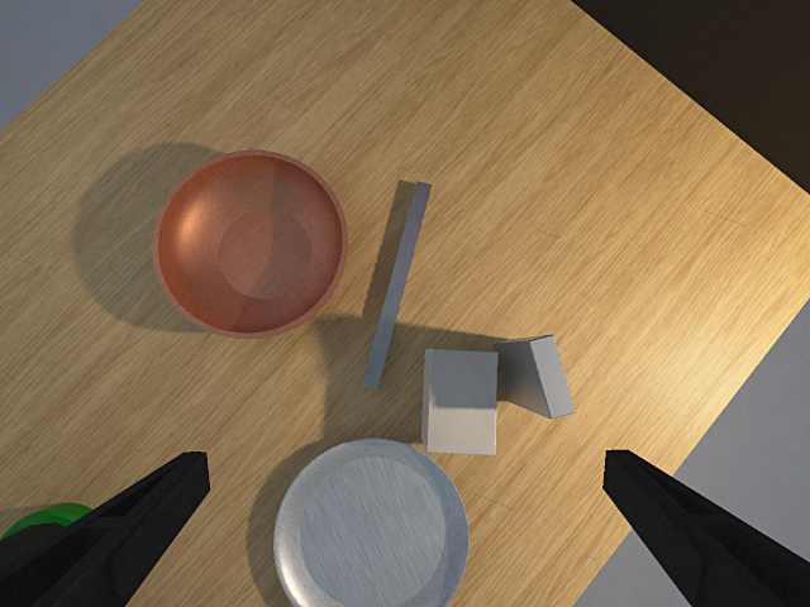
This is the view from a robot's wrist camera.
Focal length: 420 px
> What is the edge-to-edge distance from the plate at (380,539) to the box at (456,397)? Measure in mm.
8 millimeters
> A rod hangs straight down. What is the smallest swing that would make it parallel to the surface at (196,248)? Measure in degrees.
57°
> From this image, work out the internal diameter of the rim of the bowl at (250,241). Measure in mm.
149 millimeters
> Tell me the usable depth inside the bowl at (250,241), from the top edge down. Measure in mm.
40 millimeters
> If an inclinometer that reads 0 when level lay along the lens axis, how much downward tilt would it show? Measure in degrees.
83°
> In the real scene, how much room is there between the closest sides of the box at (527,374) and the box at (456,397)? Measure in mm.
11 millimeters
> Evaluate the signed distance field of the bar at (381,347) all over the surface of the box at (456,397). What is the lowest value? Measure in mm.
32 millimeters
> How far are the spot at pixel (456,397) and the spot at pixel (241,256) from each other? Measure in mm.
228 millimeters
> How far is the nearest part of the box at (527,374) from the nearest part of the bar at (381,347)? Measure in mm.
91 millimeters
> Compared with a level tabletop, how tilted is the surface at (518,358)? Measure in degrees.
90°
